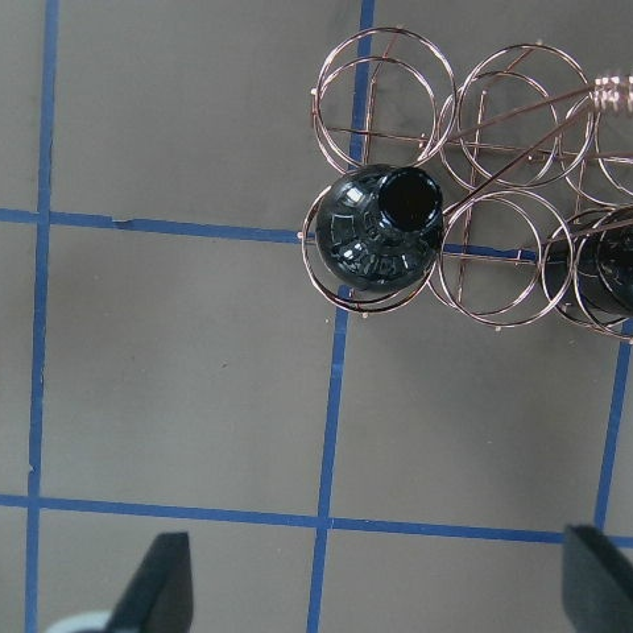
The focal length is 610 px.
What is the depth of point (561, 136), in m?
0.49
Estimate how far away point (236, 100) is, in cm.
47.9
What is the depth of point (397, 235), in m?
0.24
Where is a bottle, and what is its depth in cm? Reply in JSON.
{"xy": [379, 220], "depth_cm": 24.3}
